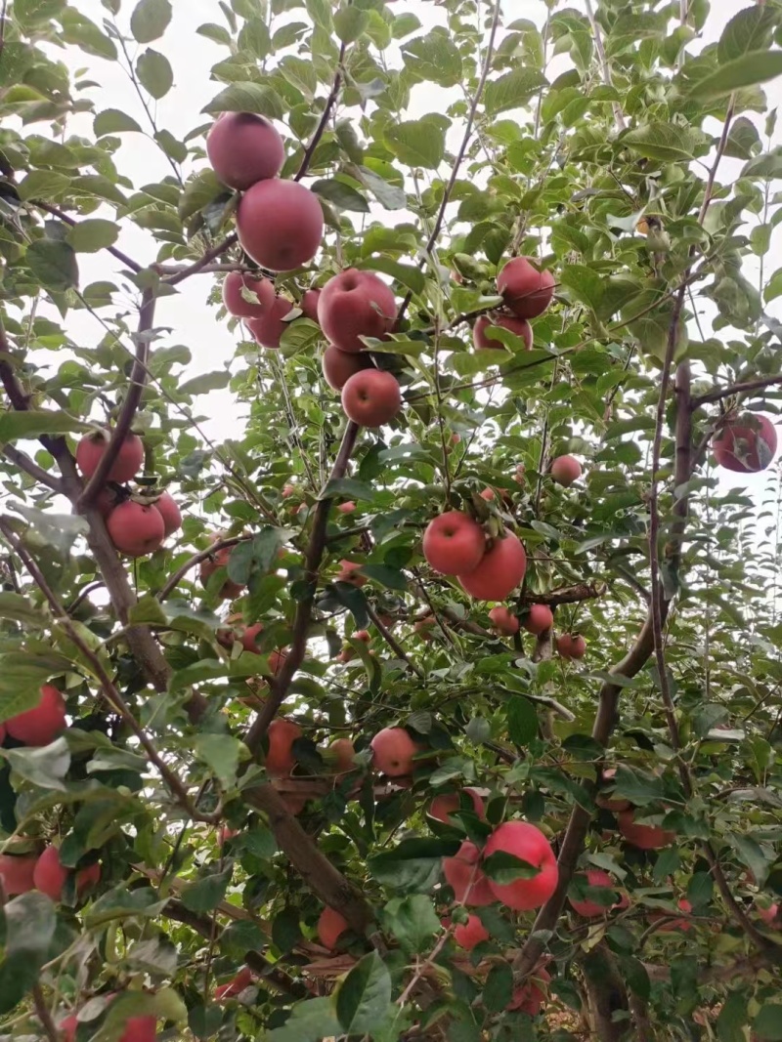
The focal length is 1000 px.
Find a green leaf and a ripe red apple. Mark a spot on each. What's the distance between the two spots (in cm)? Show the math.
Green leaf: pixel (247, 100), depth ~ 95.2 cm
Ripe red apple: pixel (280, 224), depth ~ 95.6 cm
Gap in the image plane ~ 12.1 cm
Depth gap = 95.6 - 95.2 = 0.4 cm
Straight-line distance = sqrt(gap in the image plane**2 + depth gap**2) = sqrt(12.1**2 + 0.4**2) = 12.1 cm
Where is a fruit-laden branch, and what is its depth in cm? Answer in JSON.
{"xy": [308, 602], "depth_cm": 107.4}
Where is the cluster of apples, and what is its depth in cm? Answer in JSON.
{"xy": [128, 512], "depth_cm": 110.3}
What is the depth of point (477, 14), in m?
1.394
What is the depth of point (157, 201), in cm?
104.3
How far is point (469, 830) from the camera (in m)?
1.002
